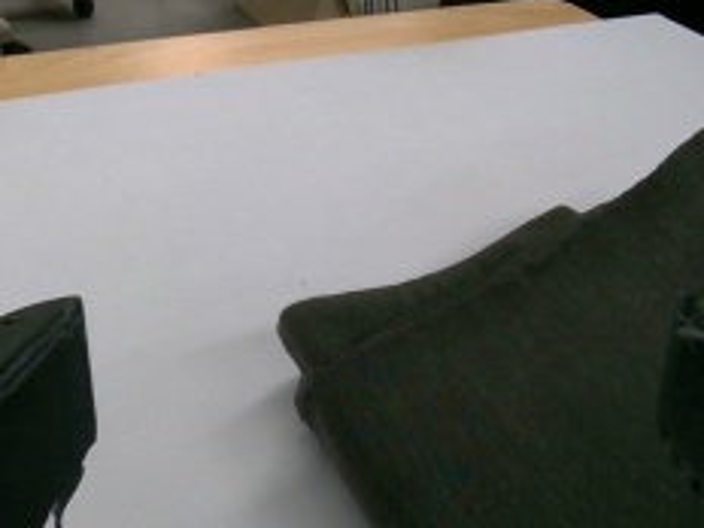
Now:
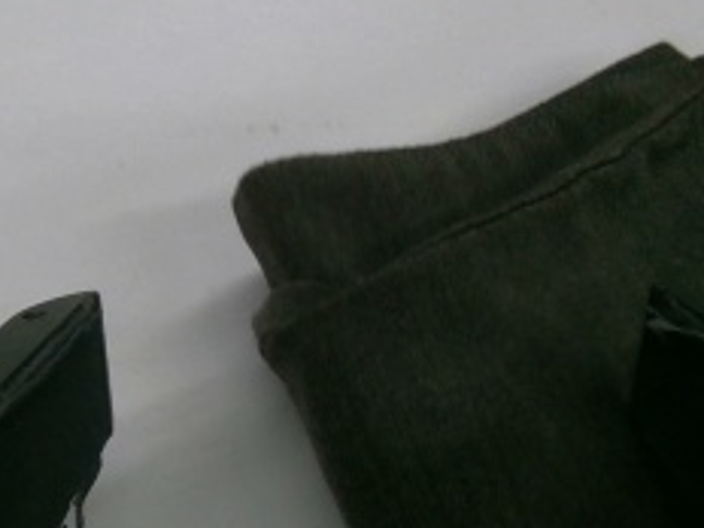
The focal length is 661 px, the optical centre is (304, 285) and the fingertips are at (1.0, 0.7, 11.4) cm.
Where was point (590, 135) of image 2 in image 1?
[493, 265]
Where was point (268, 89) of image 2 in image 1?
[296, 257]
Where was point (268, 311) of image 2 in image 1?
[300, 386]
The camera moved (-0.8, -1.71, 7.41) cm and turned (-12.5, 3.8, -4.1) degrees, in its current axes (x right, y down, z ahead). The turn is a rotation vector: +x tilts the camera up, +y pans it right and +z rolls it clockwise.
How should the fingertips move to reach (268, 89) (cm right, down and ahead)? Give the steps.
Same point in image 1: (296, 257)
Lens distortion: small, but the shift is too small to rely on once the turn is undone
Depth by eye ≈ 17.7 cm
Right of the camera = (x - centre x) · depth / focal length = (268 - 304) · 17.7 / 661 = -1.0 cm
Down from the camera = (y - centre y) · depth / focal length = (89 - 285) · 17.7 / 661 = -5.2 cm
From the fingertips = (right, down, depth) - fingertips = (-1.0, -5.2, 17.7) - (1.0, 0.7, 11.4) = (-2.0, -5.9, 6.3) cm
Is that point where the fingertips would close? no
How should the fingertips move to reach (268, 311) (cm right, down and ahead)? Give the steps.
Same point in image 1: (300, 386)
Lens distortion: small
Corrected for the turn = (300, 386) rotated by (12.5, -3.8, 4.1) degrees = (254, 239)
Disparity in y = 239 - 311 = -72 px
Pixels from centre = 239 - 285 = -46 px
Depth = (focal length · move down - pixels from centre · move ahead) / disparity = (661 · (-1.71) - (-46) · 7.41) / (-72) = (-1130.31 - (-340.86)) / (-72) = -789.45 / (-72) = 11.0 cm
Right of the camera = (x - centre x) · depth / focal length = (268 - 304) · 11.0 / 661 = -0.6 cm
Down from the camera = (y - centre y) · depth / focal length = (311 - 285) · 11.0 / 661 = 0.4 cm
From the fingertips = (right, down, depth) - fingertips = (-0.6, 0.4, 11.0) - (1.0, 0.7, 11.4) = (-1.6, -0.3, -0.4) cm
Is that point where the fingertips would close? yes
